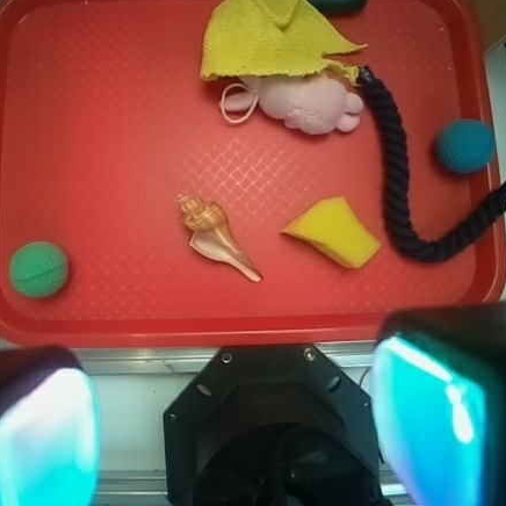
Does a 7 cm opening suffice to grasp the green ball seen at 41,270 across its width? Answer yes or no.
Yes
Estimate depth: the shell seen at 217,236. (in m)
~0.273 m
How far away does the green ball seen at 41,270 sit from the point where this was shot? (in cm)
~26.0 cm
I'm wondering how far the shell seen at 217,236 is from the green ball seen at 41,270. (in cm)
~12.4 cm
